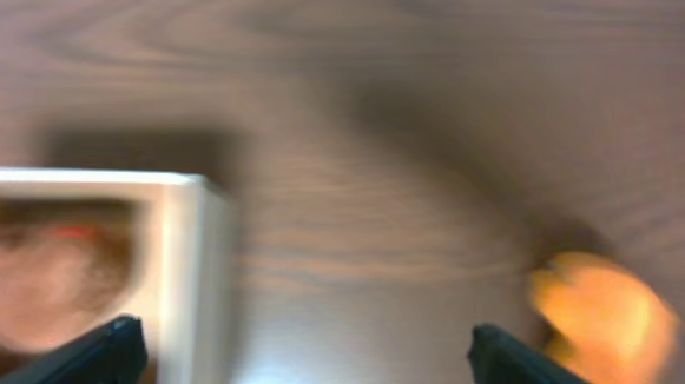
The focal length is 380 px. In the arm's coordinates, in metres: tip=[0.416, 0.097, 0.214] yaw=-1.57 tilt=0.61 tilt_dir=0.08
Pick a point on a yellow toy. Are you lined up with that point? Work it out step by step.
Yellow toy: pixel (616, 324)
Spot straight below the gripper: (320, 301)
Offset right in the picture ~ 0.194 m
Offset up in the picture ~ -0.011 m
Picture right, in the arm's axes = (cos(yaw), sin(yaw)) = (cos(-1.57), sin(-1.57)) = (0.001, -1.000)
Picture up, in the arm's axes = (-sin(yaw), cos(yaw)) = (1.000, 0.001)
Move = offset right * picture right + offset up * picture up = 0.194 * (0.001, -1.000) + (-0.011) * (1.000, 0.001) = (-0.011, -0.194) m
New position = tip + move = (0.416, 0.097) + (-0.011, -0.194) = (0.405, -0.097) m
Distance to move = sqrt((-0.011)**2 + (-0.194)**2) = 0.194 m
Lined up (within 0.02 m)? 0.194 >= 0.02, so no
